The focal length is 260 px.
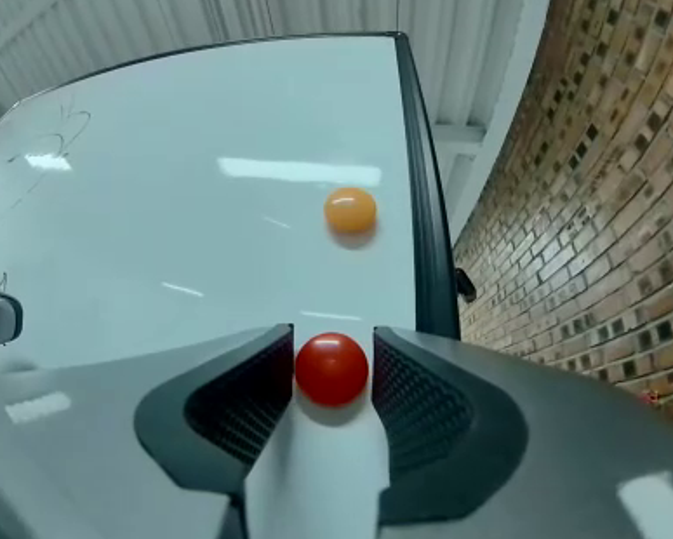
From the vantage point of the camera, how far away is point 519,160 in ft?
3.385

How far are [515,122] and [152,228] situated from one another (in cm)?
147.5

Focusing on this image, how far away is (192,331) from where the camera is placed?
0.127 m

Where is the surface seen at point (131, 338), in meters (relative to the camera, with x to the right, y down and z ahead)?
(-0.112, 0.044, 0.127)

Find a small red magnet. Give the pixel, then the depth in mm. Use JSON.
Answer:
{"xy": [333, 371], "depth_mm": 112}

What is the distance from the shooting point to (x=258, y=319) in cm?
12.8

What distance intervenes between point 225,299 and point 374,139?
0.134m

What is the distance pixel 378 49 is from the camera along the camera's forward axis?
0.740 feet

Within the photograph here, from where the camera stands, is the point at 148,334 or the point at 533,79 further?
the point at 533,79

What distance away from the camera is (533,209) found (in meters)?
0.972

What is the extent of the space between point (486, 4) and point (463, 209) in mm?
1373

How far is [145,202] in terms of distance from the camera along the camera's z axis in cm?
14.8

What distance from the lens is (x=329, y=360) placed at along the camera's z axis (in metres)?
0.112

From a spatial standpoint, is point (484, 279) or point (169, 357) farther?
point (484, 279)

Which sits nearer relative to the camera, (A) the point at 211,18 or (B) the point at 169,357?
(B) the point at 169,357

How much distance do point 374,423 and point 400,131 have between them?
0.576 feet

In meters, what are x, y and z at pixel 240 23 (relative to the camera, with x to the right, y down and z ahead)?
(-0.586, -1.413, 1.060)

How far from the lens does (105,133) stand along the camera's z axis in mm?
194
